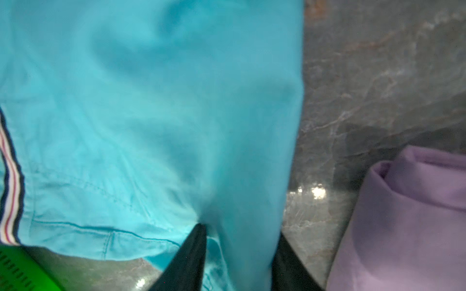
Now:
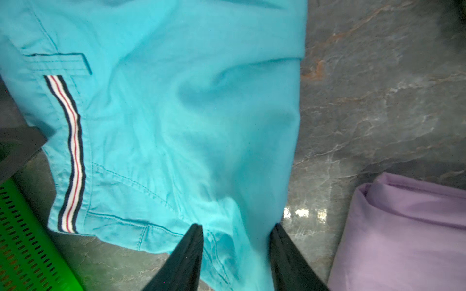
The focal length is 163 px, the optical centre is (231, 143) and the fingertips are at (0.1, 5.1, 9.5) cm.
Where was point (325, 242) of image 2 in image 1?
[325, 233]
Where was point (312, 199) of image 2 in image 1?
[310, 184]
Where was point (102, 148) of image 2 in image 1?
[36, 140]
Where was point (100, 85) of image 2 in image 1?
[9, 52]
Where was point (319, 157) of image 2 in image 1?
[319, 131]
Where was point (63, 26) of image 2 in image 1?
out of view
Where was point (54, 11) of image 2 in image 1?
out of view
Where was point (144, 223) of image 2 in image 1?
[108, 230]
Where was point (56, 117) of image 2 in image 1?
out of view
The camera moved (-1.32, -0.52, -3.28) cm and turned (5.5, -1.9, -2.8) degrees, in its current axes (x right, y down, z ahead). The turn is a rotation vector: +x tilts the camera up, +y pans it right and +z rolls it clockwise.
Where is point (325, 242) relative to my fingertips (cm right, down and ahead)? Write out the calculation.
In image 1: (325, 233)
Lens distortion: small, but non-square pixels can throw off triangulation
Depth by eye ≈ 13.9 cm
Right of the camera ≈ 7.9 cm
Down from the camera ≈ 7.8 cm
From the fingertips = (right, down, depth) - fingertips = (7.9, 7.8, 13.9) - (0.1, 5.1, 9.5) = (7.8, 2.7, 4.4) cm
Between the fingers? no
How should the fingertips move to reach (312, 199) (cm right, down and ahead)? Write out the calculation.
In image 1: (310, 184)
Lens distortion: small
Corrected for the turn = (310, 184) rotated by (-5.5, 1.9, 2.8) degrees = (317, 206)
Parallax in y = 206 - 199 = 7 px, too small to triangulate
Depth by eye ≈ 13.5 cm
Right of the camera ≈ 6.6 cm
Down from the camera ≈ 4.3 cm
From the fingertips = (right, down, depth) - fingertips = (6.6, 4.3, 13.5) - (0.1, 5.1, 9.5) = (6.5, -0.8, 4.0) cm
Between the fingers? no
